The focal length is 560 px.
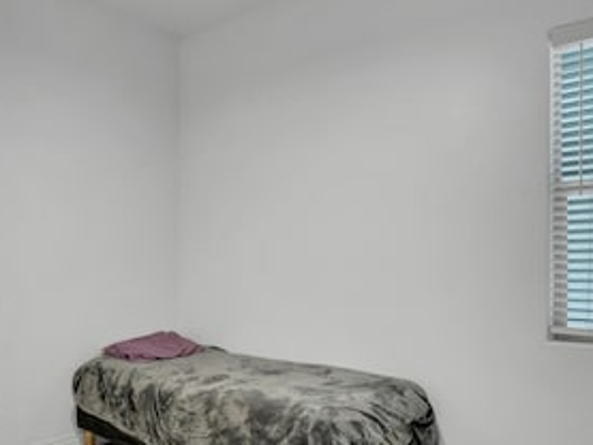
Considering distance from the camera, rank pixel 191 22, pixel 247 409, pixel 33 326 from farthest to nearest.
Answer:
1. pixel 191 22
2. pixel 33 326
3. pixel 247 409

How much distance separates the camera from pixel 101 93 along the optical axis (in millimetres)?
3618

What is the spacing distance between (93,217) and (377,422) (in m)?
2.14

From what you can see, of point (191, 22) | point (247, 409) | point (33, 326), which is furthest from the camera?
point (191, 22)

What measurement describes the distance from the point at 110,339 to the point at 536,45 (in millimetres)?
2882

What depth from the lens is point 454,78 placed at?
3.14 m

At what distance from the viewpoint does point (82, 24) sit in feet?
11.5

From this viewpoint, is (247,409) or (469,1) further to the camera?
(469,1)

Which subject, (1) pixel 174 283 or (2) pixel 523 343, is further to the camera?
(1) pixel 174 283

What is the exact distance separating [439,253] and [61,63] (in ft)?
8.15

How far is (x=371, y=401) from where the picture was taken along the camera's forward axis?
266 centimetres

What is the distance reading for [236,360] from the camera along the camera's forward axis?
136 inches

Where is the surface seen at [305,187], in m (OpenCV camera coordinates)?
(0.02, -0.21, 3.58)

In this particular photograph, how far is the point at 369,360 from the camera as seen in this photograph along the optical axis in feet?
10.7

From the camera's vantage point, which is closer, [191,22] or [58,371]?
[58,371]

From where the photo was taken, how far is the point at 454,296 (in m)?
3.05

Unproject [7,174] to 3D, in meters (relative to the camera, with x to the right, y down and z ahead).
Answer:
(-1.67, -0.28, 3.01)

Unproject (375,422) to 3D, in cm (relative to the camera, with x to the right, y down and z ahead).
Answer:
(34, 91, 258)

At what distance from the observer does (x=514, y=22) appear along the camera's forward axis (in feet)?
9.87

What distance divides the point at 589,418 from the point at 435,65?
1843 millimetres

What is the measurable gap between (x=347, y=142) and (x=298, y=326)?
115 cm

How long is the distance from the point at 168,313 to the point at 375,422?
6.44 ft

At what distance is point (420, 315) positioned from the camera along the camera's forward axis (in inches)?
123
